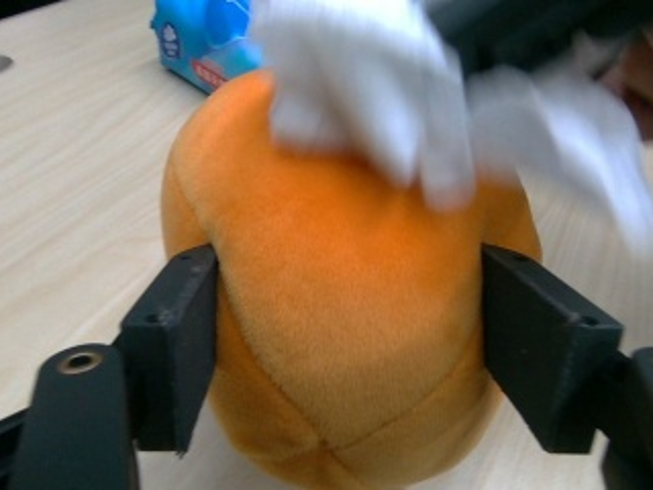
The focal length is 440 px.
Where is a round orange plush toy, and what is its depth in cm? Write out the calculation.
Position in the image: (354, 395)
Edges: (164, 226), (484, 370)
Apparent span = √((484 − 164)² + (370 − 226)²) = 351 px
True span ≈ 7.6 cm
Distance = focal length × true span / apparent span = 440 × 7.6 / 351 = 9.5 cm
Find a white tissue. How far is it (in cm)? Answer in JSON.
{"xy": [376, 96], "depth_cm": 8.0}
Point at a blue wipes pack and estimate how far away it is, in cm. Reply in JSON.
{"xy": [207, 50], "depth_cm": 31.0}
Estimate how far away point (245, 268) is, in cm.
8.4
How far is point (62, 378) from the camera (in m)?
0.060
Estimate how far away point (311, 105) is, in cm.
9.6
